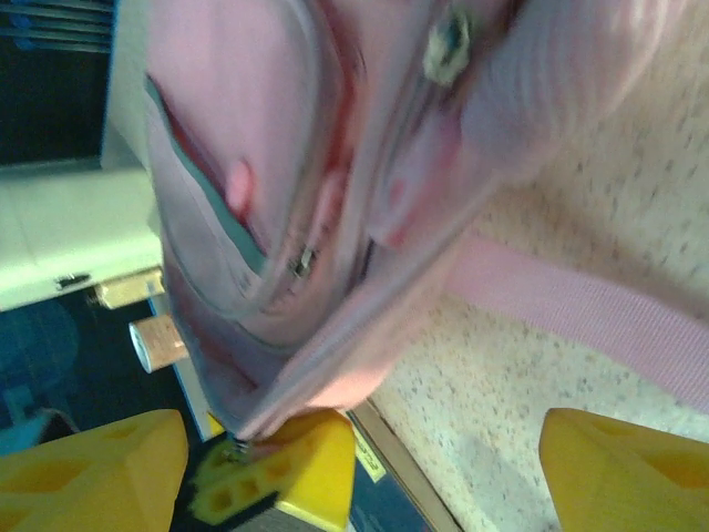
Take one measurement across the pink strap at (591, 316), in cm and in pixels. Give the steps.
True span ≈ 2.6 cm
Endpoints: (580, 341), (608, 280)
Apparent span = sqrt((608 - 580)^2 + (341 - 280)^2) = 67 px
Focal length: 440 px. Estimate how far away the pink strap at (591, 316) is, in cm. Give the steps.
Depth = focal length * true span / apparent span = 440 * 2.6 / 67 = 17.1 cm
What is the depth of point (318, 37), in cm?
13.6
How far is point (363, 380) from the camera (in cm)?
16.5
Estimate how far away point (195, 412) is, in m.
0.755
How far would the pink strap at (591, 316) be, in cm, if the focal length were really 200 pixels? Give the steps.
Depth = focal length * true span / apparent span = 200 * 2.6 / 67 = 7.8 cm
